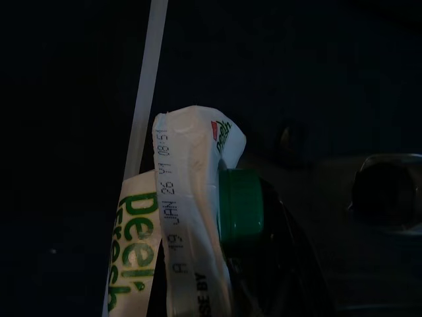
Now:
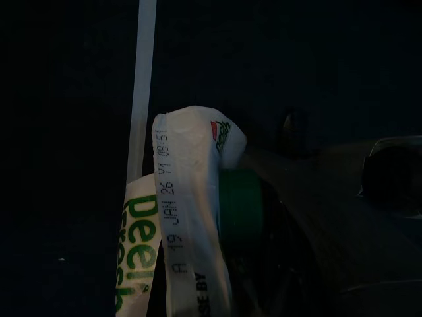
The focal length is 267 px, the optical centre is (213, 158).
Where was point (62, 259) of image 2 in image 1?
[54, 251]
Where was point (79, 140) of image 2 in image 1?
[81, 138]
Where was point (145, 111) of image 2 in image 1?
[147, 114]
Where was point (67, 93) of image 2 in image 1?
[74, 91]
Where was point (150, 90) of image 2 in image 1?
[154, 94]
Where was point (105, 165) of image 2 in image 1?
[105, 163]
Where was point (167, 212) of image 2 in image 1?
on the gripper
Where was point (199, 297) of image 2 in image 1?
on the gripper
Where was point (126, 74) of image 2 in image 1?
[132, 77]
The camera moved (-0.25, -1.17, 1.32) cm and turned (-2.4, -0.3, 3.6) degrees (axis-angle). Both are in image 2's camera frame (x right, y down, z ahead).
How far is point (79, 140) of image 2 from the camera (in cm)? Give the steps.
In image 1: (81, 138)
Lens distortion: small
Corrected for the turn = (81, 138) rotated by (2.4, 0.3, -3.6) degrees = (81, 135)
Disparity in y = 135 - 140 = -5 px, too small to triangulate
Depth by eye: about 53.0 cm
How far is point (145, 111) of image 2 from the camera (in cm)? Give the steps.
In image 1: (147, 114)
Lens distortion: small
Corrected for the turn = (147, 114) rotated by (2.4, 0.3, -3.6) degrees = (145, 107)
Disparity in y = 107 - 111 = -4 px, too small to triangulate
Depth by eye: about 55.6 cm
